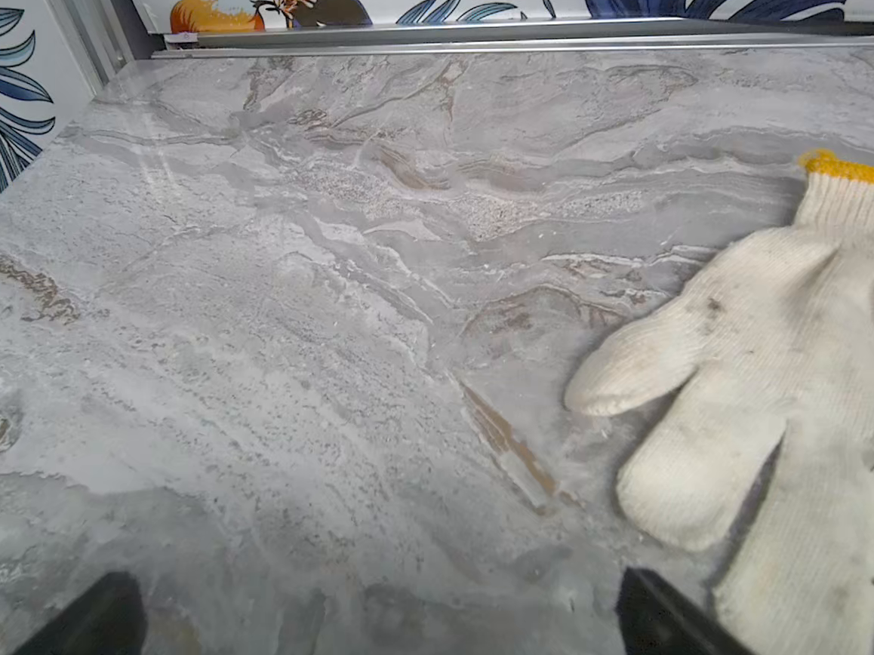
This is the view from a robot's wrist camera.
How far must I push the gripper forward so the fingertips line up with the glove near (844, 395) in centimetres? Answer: around 7.4 centimeters
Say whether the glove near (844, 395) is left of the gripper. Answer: no
